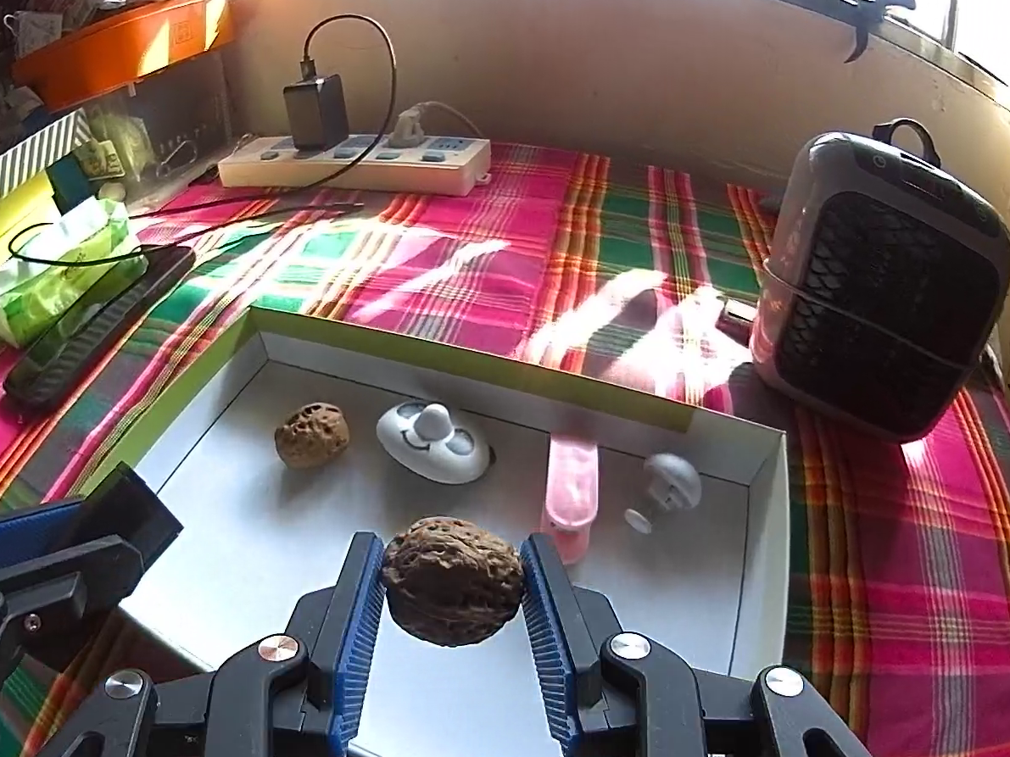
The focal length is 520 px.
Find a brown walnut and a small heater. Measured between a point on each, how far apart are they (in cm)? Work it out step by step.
Brown walnut: pixel (313, 434), depth ≈ 19.4 cm
Small heater: pixel (884, 281), depth ≈ 15.0 cm
Gap across the image ≈ 23.6 cm
Depth gap = 19.4 - 15.0 = 4.4 cm
Distance = √(gap across the image² + depth gap²) = √(23.6² + 4.4²) = 24.0 cm
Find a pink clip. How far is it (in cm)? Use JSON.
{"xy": [571, 481], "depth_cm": 17.2}
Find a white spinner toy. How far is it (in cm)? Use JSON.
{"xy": [434, 440], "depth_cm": 19.0}
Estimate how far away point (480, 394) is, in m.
0.215
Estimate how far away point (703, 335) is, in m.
0.255
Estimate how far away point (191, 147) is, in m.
0.504
